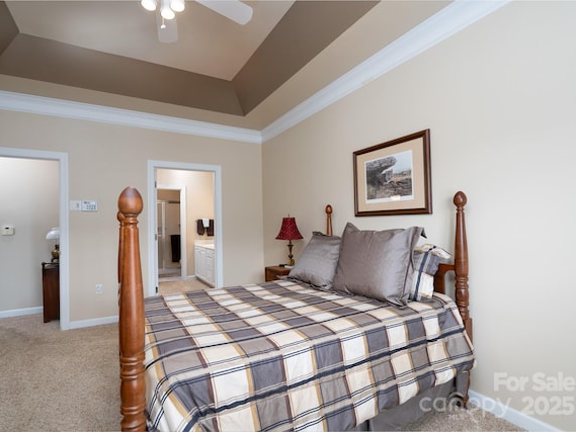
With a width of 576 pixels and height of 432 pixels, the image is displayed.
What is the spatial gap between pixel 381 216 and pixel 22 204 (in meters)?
4.64

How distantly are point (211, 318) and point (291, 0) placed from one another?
90.8 inches

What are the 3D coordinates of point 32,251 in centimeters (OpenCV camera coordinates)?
(-357, 50, 396)

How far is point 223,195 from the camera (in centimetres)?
434

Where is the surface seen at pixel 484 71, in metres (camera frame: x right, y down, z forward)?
(1.24, -0.92, 1.94)

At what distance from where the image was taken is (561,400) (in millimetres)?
1640

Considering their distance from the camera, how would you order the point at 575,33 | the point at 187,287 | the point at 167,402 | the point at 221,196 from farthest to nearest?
the point at 187,287 → the point at 221,196 → the point at 575,33 → the point at 167,402

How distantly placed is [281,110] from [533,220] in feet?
9.31

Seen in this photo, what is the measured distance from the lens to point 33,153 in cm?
322

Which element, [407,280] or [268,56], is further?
[268,56]

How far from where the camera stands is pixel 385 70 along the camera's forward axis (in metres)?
2.55

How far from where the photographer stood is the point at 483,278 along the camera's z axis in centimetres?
197

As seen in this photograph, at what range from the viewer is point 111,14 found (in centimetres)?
224

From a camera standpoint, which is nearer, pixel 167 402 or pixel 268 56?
pixel 167 402

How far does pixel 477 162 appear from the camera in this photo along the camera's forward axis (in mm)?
1983

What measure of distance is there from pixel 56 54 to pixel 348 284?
327 centimetres

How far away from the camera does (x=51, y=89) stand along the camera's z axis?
3.05 meters

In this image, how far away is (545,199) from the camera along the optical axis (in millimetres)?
1686

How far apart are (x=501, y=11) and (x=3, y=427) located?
3.89 m

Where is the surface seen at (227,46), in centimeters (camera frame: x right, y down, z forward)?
(-57, -158, 272)

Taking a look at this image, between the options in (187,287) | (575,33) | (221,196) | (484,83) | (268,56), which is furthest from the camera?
(187,287)

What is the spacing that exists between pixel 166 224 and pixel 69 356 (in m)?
4.79
